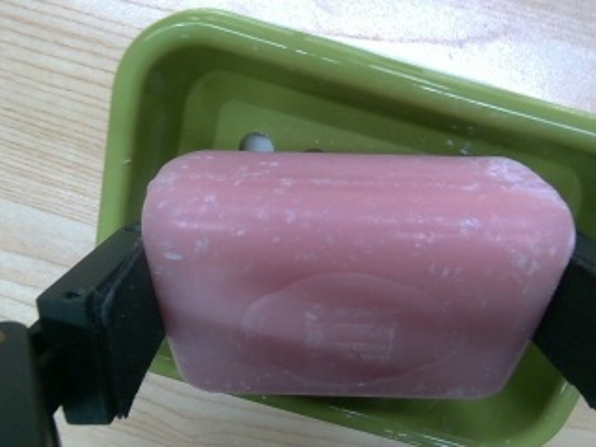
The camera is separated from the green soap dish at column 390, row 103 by 0.088 m.
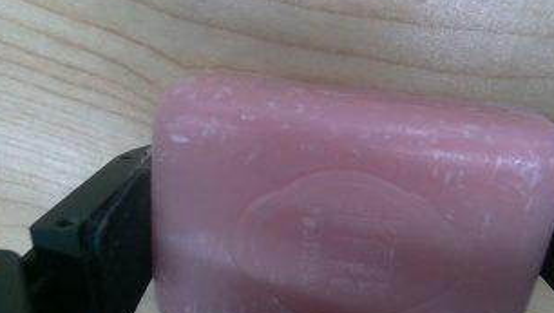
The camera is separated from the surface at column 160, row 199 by 0.072 m.
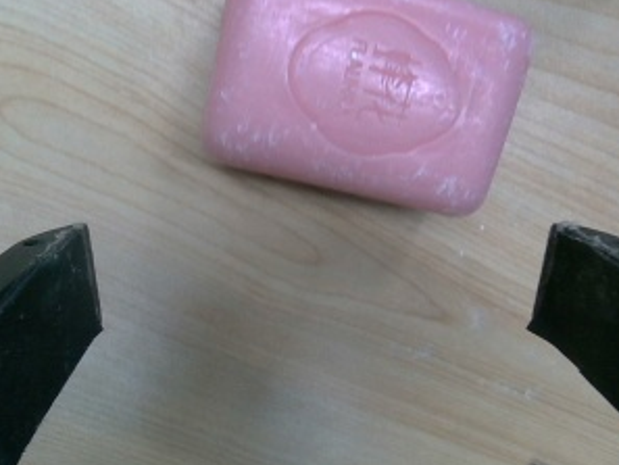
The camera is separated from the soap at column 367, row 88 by 0.105 m.
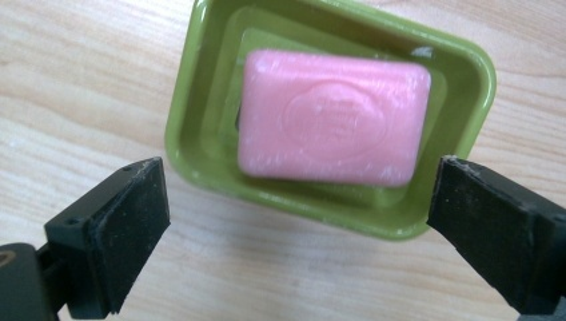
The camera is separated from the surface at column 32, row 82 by 0.150 m.
